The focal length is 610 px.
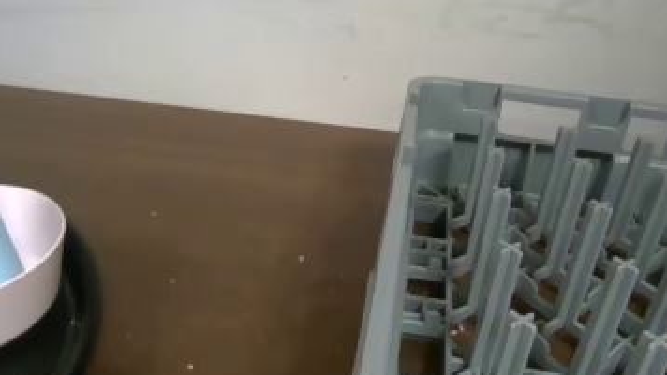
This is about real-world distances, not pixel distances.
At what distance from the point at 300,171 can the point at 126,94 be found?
0.234 m

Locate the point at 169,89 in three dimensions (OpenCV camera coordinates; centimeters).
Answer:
(-16.9, -10.2, 63.7)

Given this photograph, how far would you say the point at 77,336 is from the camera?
0.322 metres

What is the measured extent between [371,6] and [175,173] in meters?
0.235

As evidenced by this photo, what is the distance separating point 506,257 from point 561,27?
35.0 cm

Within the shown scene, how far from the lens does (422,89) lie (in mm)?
446

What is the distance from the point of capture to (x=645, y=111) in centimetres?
42.2

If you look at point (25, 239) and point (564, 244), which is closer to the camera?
point (25, 239)

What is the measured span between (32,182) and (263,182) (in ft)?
0.599

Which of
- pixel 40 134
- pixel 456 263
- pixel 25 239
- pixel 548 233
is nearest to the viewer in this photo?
pixel 25 239

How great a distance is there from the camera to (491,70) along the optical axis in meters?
0.576

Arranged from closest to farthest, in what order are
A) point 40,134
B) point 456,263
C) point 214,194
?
point 456,263
point 214,194
point 40,134

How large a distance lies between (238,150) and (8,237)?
259 millimetres

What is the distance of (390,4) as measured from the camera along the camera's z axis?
56.3cm

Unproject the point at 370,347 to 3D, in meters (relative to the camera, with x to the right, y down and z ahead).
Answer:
(0.012, 0.052, 0.197)

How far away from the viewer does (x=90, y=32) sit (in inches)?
24.47

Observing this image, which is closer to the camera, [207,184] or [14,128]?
[207,184]

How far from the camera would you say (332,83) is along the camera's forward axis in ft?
1.991

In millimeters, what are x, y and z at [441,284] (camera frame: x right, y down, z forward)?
(70, 63, 392)

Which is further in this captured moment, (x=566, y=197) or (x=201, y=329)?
(x=566, y=197)

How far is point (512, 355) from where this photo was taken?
9.21 inches

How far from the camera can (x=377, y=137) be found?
0.609 m

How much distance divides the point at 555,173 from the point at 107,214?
0.335 metres
